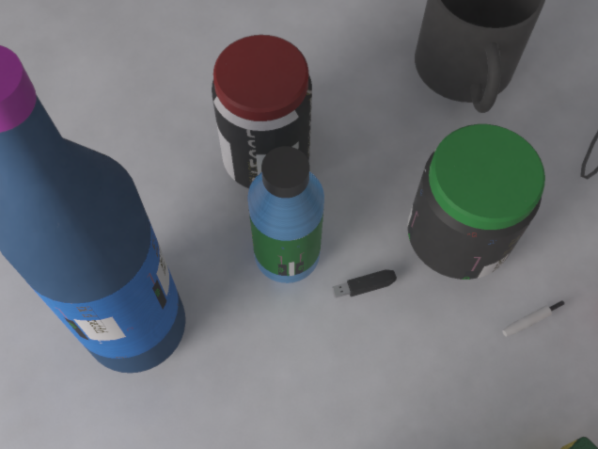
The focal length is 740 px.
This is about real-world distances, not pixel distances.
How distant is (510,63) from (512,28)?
0.050 metres

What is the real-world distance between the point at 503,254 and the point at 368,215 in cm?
11.3

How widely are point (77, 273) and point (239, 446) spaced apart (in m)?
0.207

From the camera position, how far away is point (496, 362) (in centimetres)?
54.4

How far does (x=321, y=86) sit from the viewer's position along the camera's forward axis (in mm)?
648

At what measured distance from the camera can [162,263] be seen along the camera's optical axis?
456 millimetres

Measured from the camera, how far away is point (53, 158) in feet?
1.064

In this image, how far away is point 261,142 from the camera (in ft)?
1.739

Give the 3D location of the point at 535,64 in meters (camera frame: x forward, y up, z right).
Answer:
(0.660, 0.141, 0.209)

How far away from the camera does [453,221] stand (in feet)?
1.639

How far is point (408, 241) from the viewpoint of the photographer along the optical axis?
1.920 feet

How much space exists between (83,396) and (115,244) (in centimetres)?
20.3

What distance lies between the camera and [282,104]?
1.648ft

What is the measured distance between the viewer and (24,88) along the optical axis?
0.287m

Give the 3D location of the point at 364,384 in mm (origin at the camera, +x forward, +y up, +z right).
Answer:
(536, -115, 47)

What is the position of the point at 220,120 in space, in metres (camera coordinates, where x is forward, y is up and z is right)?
(0.534, 0.074, -0.056)
